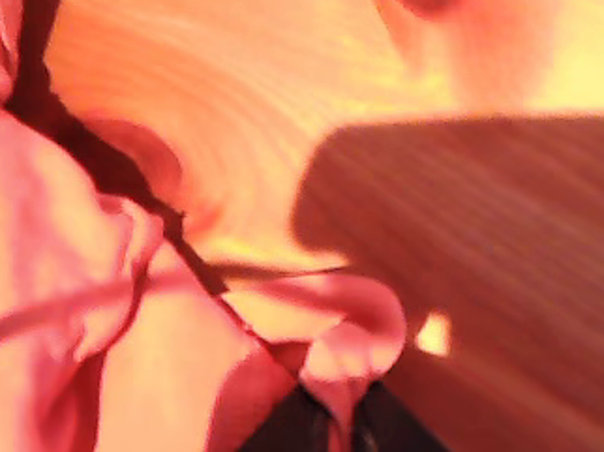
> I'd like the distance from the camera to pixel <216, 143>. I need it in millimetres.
Approx. 182mm.
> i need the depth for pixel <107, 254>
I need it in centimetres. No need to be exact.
Approx. 16cm.
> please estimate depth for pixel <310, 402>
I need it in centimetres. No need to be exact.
Approx. 12cm.
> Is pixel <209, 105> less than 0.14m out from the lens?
No.
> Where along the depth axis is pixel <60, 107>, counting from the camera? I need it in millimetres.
Approx. 197mm.
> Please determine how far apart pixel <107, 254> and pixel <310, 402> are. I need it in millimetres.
Approx. 58mm.
